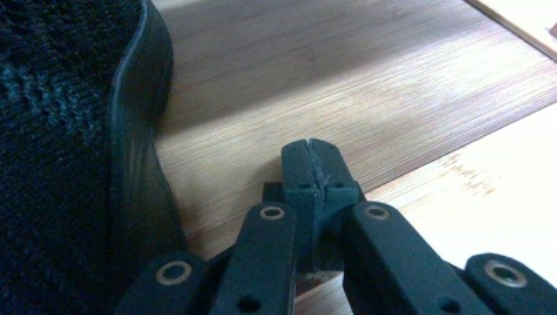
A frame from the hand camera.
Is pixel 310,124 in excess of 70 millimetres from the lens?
Yes.

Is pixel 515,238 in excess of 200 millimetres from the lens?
No.

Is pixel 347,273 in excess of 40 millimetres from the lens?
Yes.

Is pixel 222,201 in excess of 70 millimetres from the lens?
Yes.

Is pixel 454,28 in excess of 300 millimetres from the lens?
No.

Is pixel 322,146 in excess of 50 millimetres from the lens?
Yes.

